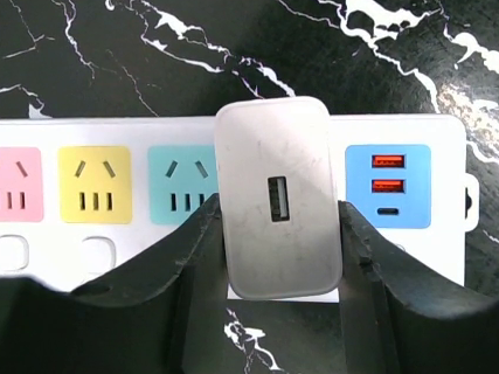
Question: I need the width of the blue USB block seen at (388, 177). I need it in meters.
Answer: about 0.033 metres

